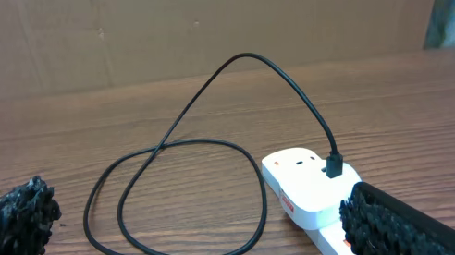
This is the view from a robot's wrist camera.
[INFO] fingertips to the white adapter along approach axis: 13 centimeters
